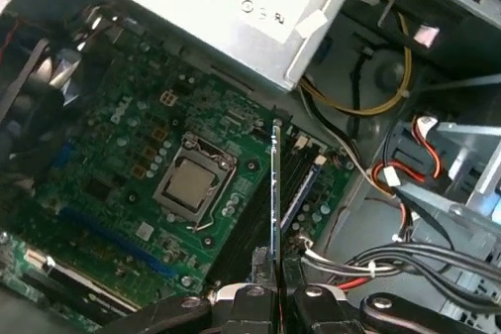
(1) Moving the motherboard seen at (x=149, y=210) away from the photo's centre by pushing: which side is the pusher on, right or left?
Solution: Right
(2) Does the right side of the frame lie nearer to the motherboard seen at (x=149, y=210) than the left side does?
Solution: No
